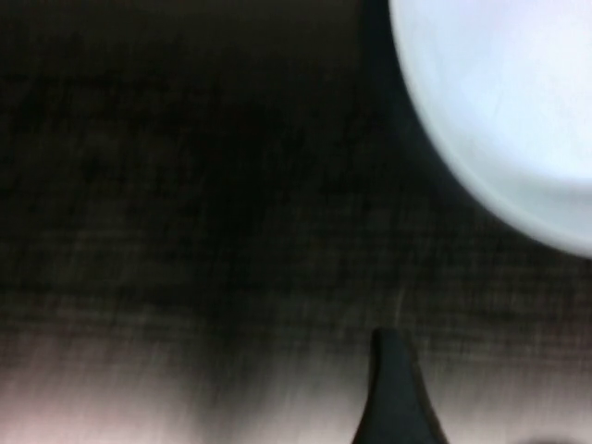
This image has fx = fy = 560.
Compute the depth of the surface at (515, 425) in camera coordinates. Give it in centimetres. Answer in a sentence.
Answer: The surface at (515, 425) has a depth from the camera of 21.7 centimetres.
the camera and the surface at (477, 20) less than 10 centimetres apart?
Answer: no
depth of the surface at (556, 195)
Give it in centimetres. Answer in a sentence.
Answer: Looking through the camera, the surface at (556, 195) is about 20.4 centimetres away.
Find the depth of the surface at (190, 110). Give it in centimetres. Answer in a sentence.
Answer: The z-distance from the camera to the surface at (190, 110) is 18.7 centimetres.
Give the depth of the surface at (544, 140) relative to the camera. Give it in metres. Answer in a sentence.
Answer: From the lens, the surface at (544, 140) is about 0.200 metres away.
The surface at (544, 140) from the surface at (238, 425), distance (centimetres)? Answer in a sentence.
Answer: Going straight from the surface at (544, 140) to the surface at (238, 425) covers 15.2 centimetres.
